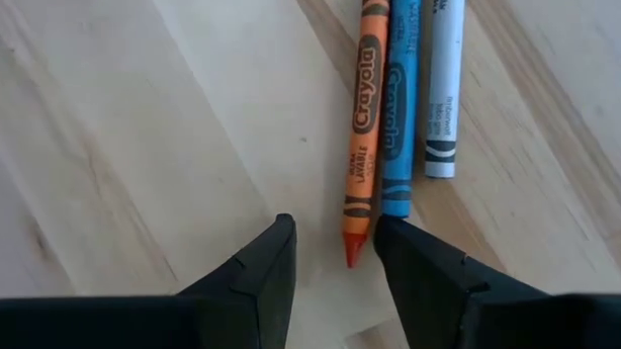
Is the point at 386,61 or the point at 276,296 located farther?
the point at 386,61

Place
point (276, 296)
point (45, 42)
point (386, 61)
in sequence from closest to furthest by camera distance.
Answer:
point (276, 296), point (386, 61), point (45, 42)

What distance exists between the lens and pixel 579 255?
9.1cm

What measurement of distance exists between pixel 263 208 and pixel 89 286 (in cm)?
7.6

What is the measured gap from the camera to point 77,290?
0.123 m

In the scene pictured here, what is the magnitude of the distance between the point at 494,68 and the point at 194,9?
3.57 inches

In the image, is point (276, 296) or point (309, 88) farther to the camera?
point (309, 88)

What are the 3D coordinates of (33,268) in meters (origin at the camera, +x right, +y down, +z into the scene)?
(-0.106, 0.036, 0.125)

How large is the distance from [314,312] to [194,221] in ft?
0.164

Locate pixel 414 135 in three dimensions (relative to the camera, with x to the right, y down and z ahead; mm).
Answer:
(30, -11, 95)

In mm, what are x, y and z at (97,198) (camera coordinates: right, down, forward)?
(-76, 9, 116)

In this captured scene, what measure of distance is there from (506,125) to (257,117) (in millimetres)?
72

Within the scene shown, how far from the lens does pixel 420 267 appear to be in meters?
0.077

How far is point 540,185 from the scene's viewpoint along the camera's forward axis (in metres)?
0.090

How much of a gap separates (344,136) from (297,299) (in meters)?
0.055

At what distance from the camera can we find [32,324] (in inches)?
1.35

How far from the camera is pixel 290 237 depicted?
0.281 ft

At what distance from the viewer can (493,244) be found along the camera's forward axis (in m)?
0.095

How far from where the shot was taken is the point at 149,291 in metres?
0.117

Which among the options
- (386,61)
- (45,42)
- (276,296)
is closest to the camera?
(276,296)

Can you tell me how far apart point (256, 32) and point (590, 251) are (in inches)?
4.54

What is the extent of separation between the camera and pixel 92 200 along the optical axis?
11.7 cm
